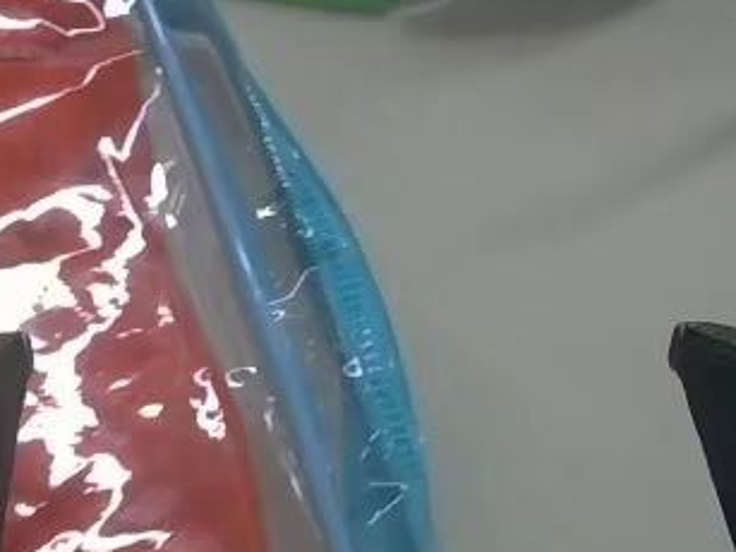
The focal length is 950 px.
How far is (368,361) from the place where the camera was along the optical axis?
15.1 cm

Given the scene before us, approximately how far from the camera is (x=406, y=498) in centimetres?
14.1

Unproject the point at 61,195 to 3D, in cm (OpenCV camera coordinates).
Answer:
(-5.4, -1.4, 16.1)

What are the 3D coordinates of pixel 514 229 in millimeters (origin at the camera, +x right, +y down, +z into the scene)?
(30, -10, 205)

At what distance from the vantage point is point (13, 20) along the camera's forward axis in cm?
17.8

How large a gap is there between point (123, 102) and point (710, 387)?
119 millimetres

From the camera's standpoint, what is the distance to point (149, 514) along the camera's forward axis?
0.446ft

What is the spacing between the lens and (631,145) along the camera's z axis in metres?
0.213

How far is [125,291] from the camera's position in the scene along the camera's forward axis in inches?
6.11

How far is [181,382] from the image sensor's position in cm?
14.8

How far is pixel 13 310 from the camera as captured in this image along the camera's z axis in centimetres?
15.0

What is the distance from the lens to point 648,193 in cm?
20.7

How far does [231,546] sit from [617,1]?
161 millimetres

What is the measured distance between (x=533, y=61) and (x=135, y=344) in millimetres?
123

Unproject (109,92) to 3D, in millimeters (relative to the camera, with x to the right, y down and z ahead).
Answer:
(-49, -35, 175)

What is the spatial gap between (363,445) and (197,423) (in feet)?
0.084

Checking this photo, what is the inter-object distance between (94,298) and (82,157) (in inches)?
1.13
